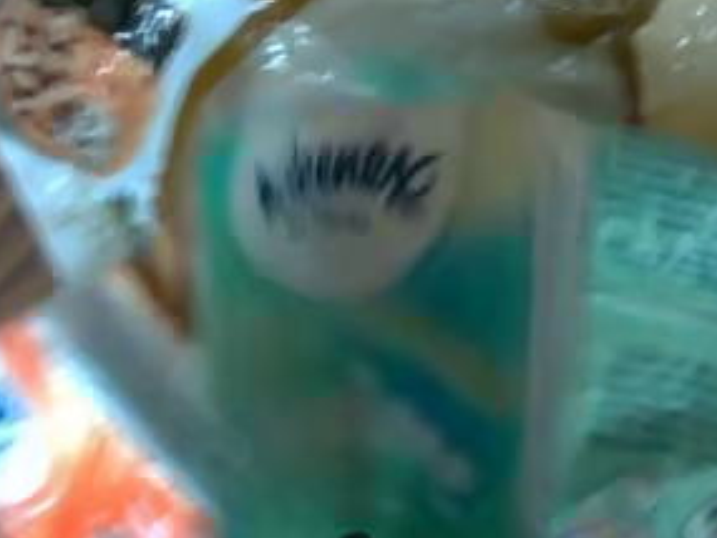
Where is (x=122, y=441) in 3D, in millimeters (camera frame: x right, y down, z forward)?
(-39, 29, 144)

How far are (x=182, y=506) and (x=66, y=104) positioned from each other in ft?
0.251

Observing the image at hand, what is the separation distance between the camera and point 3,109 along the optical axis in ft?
0.520

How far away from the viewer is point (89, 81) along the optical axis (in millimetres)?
160

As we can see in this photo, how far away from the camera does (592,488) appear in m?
0.128

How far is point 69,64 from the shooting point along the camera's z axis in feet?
0.518

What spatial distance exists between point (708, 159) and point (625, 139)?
0.49 inches

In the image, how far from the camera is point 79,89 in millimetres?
160

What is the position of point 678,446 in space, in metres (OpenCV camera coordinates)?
(0.051, 0.029, 0.125)

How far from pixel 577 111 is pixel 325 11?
0.160 feet

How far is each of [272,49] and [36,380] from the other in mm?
70

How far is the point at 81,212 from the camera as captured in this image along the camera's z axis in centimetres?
16.8

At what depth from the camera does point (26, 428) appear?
15.0 cm

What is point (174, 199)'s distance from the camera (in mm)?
160

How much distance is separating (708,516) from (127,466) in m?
0.098

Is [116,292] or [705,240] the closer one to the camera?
[705,240]

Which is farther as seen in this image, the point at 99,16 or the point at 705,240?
the point at 99,16

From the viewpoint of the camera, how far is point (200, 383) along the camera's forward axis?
6.06 inches

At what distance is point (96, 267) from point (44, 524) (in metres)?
0.048

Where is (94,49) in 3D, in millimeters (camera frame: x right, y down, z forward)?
(-47, -40, 157)
